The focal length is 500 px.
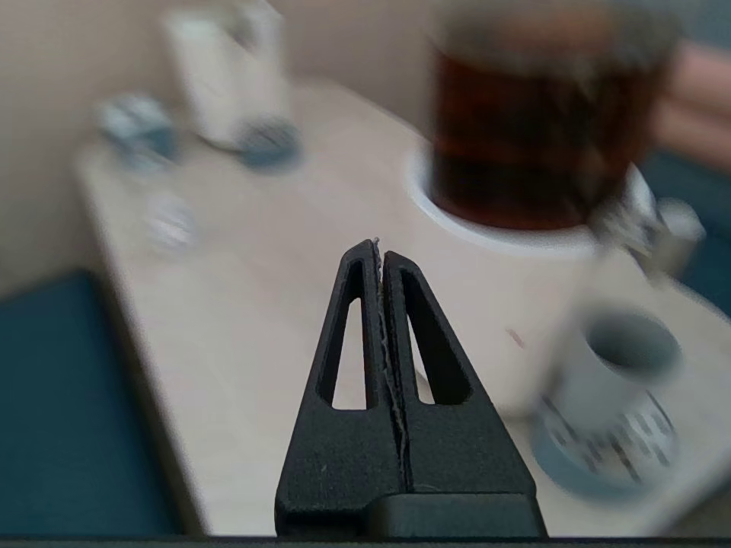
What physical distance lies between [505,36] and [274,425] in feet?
1.428

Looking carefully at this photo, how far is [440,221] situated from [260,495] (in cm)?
32.2

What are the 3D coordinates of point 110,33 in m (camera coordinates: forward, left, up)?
(1.051, 0.563, 0.531)

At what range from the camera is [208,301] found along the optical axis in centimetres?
70.0

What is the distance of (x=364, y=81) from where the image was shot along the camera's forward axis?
143.0 centimetres

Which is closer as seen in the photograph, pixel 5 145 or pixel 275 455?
pixel 275 455

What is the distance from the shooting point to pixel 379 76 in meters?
1.453

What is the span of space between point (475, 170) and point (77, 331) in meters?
1.014

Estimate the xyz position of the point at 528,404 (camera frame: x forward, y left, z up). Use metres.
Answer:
(0.527, -0.170, -0.137)

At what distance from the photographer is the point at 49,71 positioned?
101.7 centimetres

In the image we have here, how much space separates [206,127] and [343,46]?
500 millimetres

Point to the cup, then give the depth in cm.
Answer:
[611, 373], 40.6 cm

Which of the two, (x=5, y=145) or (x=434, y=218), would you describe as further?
(x=5, y=145)

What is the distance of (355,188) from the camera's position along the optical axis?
91.3cm

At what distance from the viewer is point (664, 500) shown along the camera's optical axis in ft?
1.569

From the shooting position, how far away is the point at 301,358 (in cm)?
61.4

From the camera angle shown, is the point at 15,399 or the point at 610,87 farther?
the point at 15,399

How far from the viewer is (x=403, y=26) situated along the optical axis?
140.7 cm
